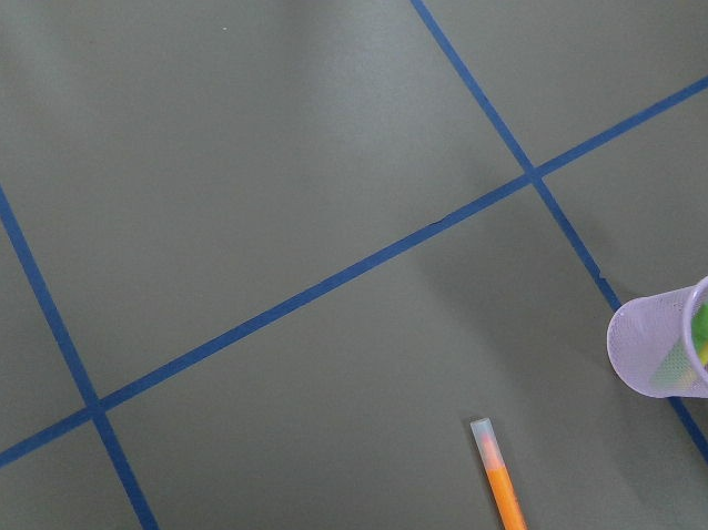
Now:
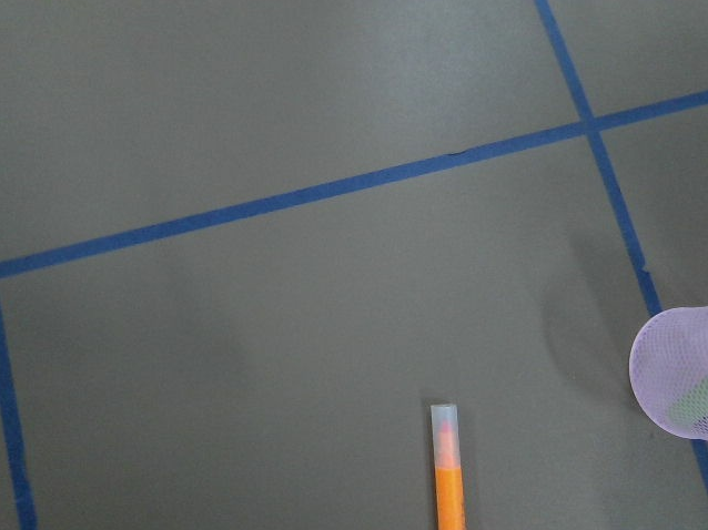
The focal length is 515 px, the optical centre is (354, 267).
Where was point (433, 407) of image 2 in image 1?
[472, 424]
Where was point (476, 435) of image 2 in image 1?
[507, 435]
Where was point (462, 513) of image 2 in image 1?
[515, 493]
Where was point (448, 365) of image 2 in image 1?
[474, 392]
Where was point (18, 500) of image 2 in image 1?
out of view
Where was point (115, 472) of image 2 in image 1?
out of view
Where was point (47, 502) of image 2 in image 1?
out of view
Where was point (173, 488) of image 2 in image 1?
out of view
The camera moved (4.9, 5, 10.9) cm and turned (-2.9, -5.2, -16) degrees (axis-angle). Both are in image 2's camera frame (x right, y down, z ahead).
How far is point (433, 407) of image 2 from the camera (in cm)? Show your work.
Match in image 1: (472, 424)
Lens distortion: small
Without the rotation = (472, 424) rotated by (2.9, 5.2, 16) degrees = (474, 432)
Shift in x = 474 - 433 = 41 px
Pixels from centre = 474 - 354 = 120 px
Depth = (focal length * move right - pixels from centre * move ahead) / shift = (515 * 4.9 - 120 * 10.9) / 41 = (2523.5 - 1308) / 41 = 1215.5 / 41 = 29.6 cm
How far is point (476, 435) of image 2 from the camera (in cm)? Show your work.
Match in image 1: (507, 435)
Lens distortion: small
Without the rotation = (507, 435) rotated by (2.9, 5.2, 16) degrees = (506, 453)
Shift in x = 506 - 476 = 30 px
Pixels from centre = 506 - 354 = 152 px
Depth = (focal length * move right - pixels from centre * move ahead) / shift = (515 * 4.9 - 152 * 10.9) / 30 = (2523.5 - 1656.8) / 30 = 866.7 / 30 = 28.9 cm
